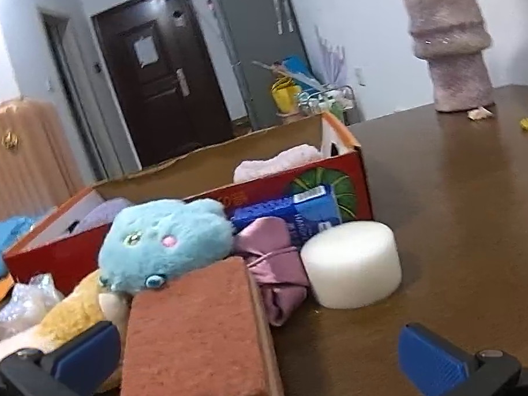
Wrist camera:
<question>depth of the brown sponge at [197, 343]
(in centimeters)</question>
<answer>approx. 19.1 cm</answer>
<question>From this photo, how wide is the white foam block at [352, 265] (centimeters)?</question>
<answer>approx. 5.6 cm</answer>
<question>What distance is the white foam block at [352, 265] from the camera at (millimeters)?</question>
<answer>approx. 240 mm</answer>
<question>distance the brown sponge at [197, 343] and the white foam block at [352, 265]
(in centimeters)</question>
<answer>approx. 10.0 cm</answer>
